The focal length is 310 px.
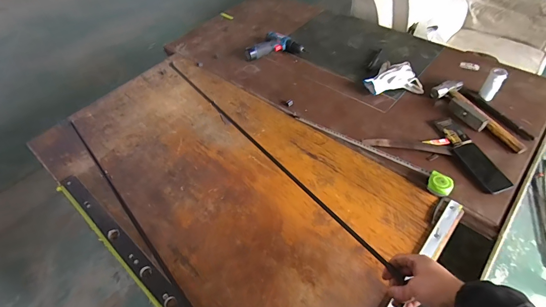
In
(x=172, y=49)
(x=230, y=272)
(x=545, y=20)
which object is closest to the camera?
(x=230, y=272)

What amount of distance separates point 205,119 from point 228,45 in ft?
1.44

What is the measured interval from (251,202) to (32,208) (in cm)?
144.1

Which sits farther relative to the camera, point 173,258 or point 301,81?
point 301,81

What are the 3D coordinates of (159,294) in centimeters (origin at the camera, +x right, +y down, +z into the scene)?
(-25.5, 31.5, 69.1)

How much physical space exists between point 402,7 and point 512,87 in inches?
28.46

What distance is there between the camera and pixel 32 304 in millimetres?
1426

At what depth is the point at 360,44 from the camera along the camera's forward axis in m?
1.28

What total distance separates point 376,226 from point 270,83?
0.65 m

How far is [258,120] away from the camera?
101.8cm

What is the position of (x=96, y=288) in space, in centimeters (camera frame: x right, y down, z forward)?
(-84.3, 64.2, 146.7)

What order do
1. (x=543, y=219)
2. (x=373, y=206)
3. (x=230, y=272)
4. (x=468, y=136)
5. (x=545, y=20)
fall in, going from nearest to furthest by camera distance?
(x=230, y=272)
(x=373, y=206)
(x=468, y=136)
(x=543, y=219)
(x=545, y=20)

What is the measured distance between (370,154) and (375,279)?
35.7cm

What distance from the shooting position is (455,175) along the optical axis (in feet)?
2.68

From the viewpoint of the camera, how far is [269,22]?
1.37 meters

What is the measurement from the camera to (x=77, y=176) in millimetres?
923

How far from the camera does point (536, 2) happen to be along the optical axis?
1.77 meters

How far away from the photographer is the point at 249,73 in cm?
119.4

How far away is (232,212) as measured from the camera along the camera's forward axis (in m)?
0.82

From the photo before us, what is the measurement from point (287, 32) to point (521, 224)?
1461 mm

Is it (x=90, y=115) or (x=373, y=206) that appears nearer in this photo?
(x=373, y=206)

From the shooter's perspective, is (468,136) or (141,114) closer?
(468,136)

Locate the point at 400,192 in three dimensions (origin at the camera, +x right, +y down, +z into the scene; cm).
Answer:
(33.7, 10.5, 81.6)
